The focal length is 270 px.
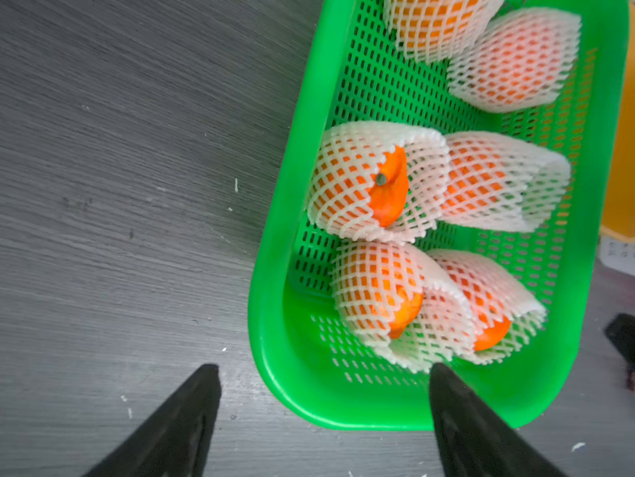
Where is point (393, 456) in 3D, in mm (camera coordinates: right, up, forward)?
(77, -206, 277)

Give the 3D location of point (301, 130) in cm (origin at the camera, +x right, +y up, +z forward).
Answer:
(-0.7, 4.6, 12.0)

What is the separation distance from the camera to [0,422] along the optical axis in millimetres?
161

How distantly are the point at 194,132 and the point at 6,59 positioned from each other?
0.336ft

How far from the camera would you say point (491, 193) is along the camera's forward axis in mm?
184

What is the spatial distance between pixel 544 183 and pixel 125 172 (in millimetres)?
299

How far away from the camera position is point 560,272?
0.224m

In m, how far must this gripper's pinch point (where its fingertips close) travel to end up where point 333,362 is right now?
0.067

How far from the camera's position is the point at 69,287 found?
16.8 cm

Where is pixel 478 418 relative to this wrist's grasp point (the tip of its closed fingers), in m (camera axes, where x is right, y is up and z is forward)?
(0.041, 0.004, -0.027)

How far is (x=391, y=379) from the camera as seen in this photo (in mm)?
168

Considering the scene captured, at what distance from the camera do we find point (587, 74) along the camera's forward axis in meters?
0.226

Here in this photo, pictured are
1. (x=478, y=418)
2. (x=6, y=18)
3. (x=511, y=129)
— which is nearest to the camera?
(x=478, y=418)

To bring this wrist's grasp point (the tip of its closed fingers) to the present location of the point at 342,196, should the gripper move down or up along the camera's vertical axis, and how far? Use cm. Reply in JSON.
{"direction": "up", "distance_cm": 7.1}

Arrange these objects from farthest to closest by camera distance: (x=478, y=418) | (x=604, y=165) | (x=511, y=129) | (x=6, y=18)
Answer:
1. (x=511, y=129)
2. (x=604, y=165)
3. (x=6, y=18)
4. (x=478, y=418)

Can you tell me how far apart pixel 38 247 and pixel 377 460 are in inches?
12.65

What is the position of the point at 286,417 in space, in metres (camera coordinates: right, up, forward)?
(-0.026, -0.141, 0.230)

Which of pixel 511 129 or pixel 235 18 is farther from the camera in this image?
pixel 511 129

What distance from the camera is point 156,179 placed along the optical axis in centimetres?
18.2

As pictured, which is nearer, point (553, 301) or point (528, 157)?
point (528, 157)

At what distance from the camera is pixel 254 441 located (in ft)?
0.723

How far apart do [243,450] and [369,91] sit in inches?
11.56

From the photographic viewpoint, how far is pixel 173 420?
0.070 meters

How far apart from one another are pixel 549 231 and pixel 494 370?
0.123m

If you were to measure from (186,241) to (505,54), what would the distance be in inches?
11.54

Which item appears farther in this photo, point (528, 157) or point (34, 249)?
point (528, 157)

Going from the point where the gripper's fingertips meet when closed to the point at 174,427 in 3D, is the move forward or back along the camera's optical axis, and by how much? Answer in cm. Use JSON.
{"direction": "back", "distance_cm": 2.6}
